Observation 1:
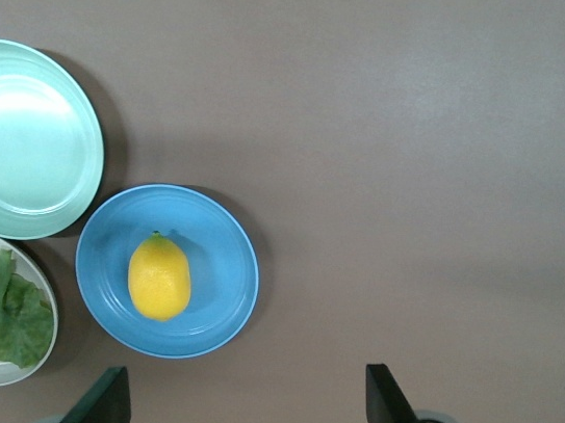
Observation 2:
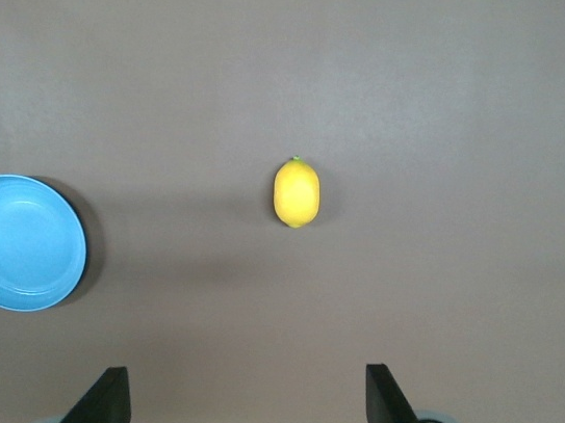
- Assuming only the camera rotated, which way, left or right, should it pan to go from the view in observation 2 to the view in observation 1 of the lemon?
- right
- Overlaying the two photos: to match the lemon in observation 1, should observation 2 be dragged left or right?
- left
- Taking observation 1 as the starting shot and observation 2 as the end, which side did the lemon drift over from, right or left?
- left
